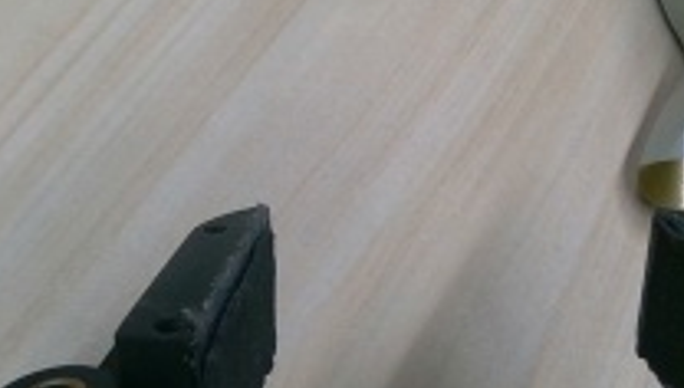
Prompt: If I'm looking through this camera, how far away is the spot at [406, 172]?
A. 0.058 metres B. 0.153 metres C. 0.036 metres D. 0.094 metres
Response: B. 0.153 metres

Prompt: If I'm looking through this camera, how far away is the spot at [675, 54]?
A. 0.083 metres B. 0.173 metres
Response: B. 0.173 metres

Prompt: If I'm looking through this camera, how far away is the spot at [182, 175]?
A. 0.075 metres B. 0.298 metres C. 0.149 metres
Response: C. 0.149 metres

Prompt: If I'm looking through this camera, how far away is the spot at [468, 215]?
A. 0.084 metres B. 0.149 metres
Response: B. 0.149 metres

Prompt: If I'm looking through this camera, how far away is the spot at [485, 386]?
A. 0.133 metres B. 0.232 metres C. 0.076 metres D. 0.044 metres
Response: A. 0.133 metres

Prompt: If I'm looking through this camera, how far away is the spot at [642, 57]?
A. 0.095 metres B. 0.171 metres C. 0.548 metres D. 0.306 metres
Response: B. 0.171 metres

